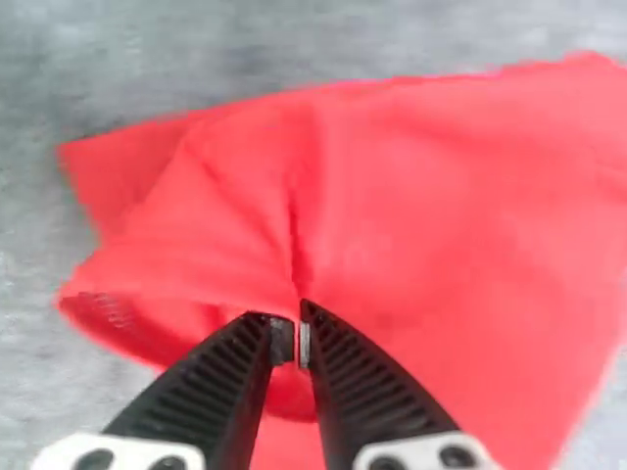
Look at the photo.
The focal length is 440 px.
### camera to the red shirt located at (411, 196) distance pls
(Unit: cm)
Roughly 15.9 centimetres from the viewpoint.

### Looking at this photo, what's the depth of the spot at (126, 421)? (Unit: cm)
About 8.0 centimetres.

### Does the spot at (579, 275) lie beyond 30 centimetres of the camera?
no

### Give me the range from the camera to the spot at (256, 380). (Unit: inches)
Approximately 4.0 inches.

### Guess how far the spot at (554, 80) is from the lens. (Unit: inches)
Its depth is about 6.1 inches.

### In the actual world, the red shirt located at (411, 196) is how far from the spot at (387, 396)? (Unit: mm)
About 85 millimetres.

